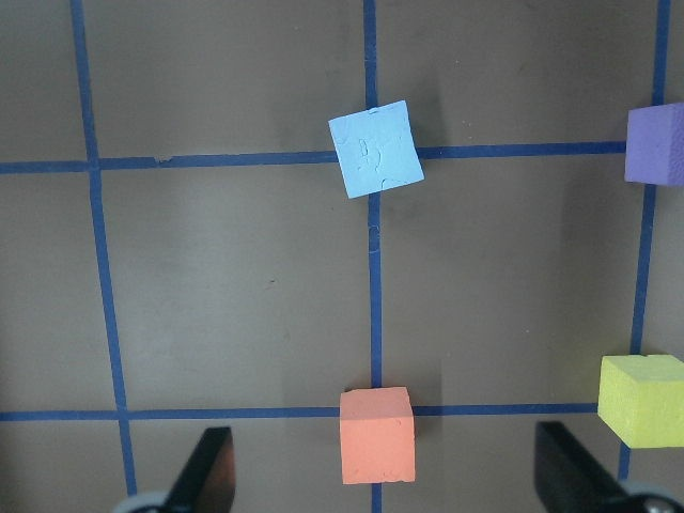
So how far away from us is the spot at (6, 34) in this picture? It's about 41.7 cm away.
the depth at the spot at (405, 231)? The depth is 44.0 cm.
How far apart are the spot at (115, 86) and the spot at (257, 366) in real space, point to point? I'd say 27.6 cm.
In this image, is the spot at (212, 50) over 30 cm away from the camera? yes
